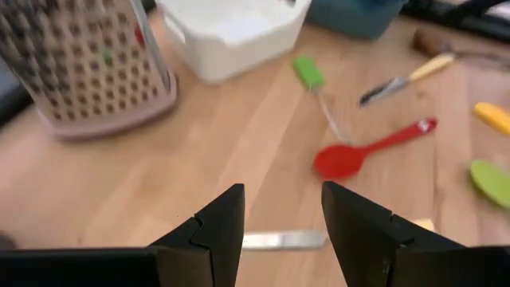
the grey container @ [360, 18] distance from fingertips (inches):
16.6
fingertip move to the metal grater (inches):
left by 6.4; up by 2.1; forward by 5.5
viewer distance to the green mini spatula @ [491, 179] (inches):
11.9
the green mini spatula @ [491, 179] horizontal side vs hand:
right
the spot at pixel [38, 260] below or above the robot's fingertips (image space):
below
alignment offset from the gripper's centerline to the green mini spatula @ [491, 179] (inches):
right by 10.5; down by 3.4
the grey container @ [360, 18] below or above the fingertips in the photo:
above
